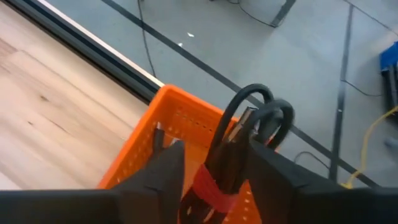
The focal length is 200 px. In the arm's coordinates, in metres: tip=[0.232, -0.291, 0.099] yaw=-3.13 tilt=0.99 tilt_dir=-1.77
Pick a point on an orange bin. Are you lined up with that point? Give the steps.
Orange bin: pixel (163, 116)
Spot straight below the gripper: (214, 150)
Gap right in the image ≈ -0.024 m
Gap up in the image ≈ 0.056 m
Image right, in the arm's axes = (cos(yaw), sin(yaw)) = (cos(-3.13), sin(-3.13)) = (-1.000, -0.012)
Image up, in the arm's axes = (-sin(yaw), cos(yaw)) = (0.012, -1.000)
Move = gap right · image right + gap up · image up = -0.024 · (-1.000, -0.012) + 0.056 · (0.012, -1.000) = (0.025, -0.056) m
Goal = tip + move = (0.232, -0.291) + (0.025, -0.056) = (0.257, -0.347) m
Distance to move = √(0.025² + (-0.056)²) = 0.061 m
Lined up (within 0.02 m)? 0.061 ≥ 0.02, so no
